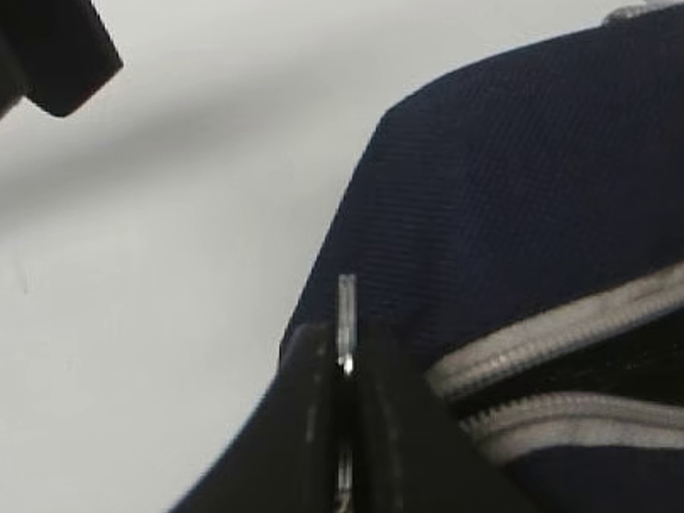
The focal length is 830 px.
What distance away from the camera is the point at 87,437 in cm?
39.1

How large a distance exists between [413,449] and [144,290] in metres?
0.370

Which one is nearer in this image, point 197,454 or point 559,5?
point 197,454

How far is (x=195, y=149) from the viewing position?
499 mm

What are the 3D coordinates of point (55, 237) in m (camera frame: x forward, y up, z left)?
(0.467, 0.011, 0.160)

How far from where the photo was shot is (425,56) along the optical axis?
1.733 feet

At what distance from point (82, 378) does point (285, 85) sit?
0.731ft

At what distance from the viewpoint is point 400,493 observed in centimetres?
7.7

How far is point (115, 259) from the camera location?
453 mm

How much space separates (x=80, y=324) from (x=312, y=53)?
0.765 feet

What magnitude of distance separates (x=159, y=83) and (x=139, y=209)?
11.0cm

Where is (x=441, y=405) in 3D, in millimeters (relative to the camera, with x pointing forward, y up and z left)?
(94, -17, -11)

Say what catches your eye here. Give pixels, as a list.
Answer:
- grey zipper (617, 312)
- lunch bag (603, 183)

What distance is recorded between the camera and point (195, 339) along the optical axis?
1.363 feet

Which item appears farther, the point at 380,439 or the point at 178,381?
the point at 178,381

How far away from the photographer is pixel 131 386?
1.325 ft

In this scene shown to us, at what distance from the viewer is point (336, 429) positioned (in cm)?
9.6

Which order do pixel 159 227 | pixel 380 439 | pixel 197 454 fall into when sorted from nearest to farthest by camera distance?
pixel 380 439
pixel 197 454
pixel 159 227
